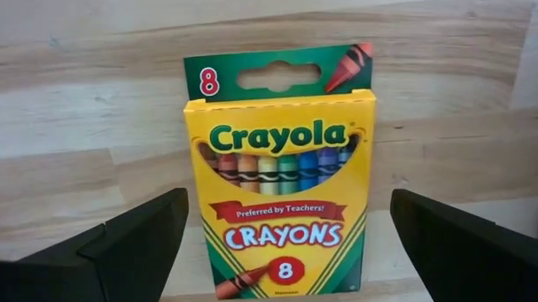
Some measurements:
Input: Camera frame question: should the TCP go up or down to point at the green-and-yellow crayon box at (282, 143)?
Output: Up
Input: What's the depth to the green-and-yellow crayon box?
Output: 10.7 centimetres
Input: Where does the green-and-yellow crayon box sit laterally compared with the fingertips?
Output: Left by 0.3 centimetres
